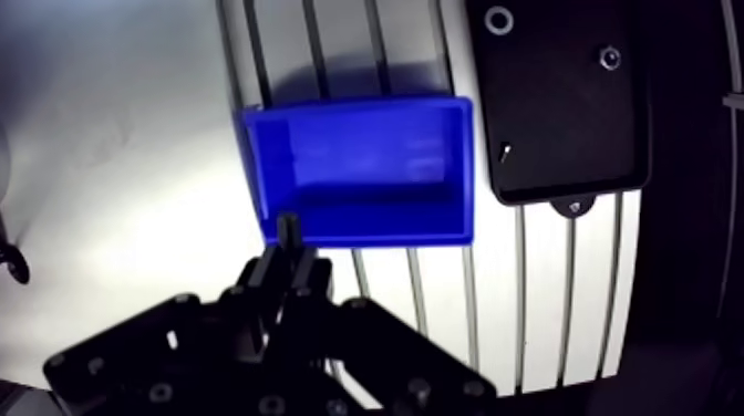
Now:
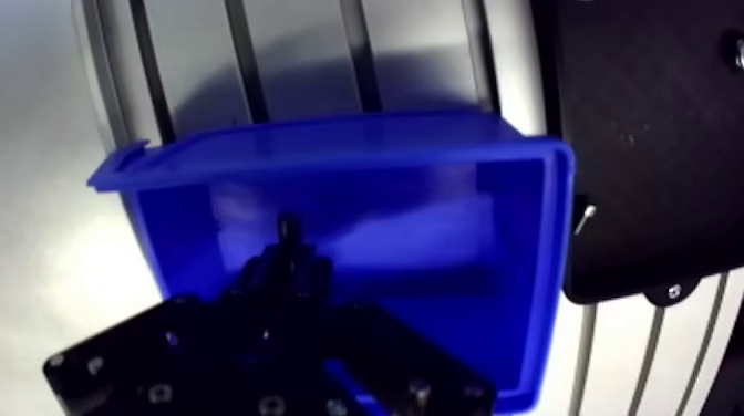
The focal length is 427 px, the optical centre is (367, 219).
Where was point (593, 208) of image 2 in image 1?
[509, 147]
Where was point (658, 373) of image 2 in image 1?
[581, 275]
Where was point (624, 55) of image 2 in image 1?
[525, 63]
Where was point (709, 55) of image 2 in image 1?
[583, 60]
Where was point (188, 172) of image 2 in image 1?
[307, 110]
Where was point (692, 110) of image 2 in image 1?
[573, 92]
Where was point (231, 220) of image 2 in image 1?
[304, 155]
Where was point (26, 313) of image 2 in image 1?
[129, 233]
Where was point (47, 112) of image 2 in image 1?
[184, 86]
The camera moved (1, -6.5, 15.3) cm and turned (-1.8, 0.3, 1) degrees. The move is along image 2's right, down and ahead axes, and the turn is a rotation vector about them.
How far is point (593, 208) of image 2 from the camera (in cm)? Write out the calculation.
Match in image 1: (509, 147)
Lens distortion: too large to triangulate
Estimated depth ~ 17.6 cm
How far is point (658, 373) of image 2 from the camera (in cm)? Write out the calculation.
Match in image 1: (581, 275)
Lens distortion: too large to triangulate
Estimated depth ~ 22.3 cm
